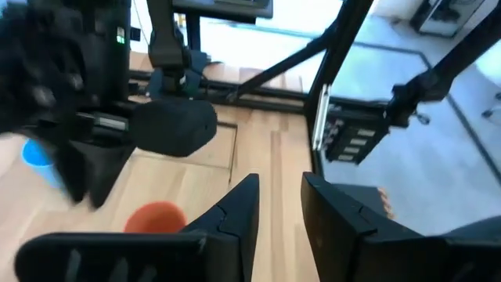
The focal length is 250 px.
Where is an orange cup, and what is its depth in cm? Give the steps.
Position in the image: (159, 218)
Opposite edges: (130, 217), (185, 217)
Span in pixels = 185 − 130 = 55 px
Actual span ≈ 7.1 cm
Depth = focal length × actual span ÷ span in pixels = 250 × 7.1 ÷ 55 = 32.3 cm
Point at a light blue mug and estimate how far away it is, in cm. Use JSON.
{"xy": [37, 160], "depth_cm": 45.0}
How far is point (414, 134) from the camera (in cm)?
189.7
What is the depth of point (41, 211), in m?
0.451
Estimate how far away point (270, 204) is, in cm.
52.4
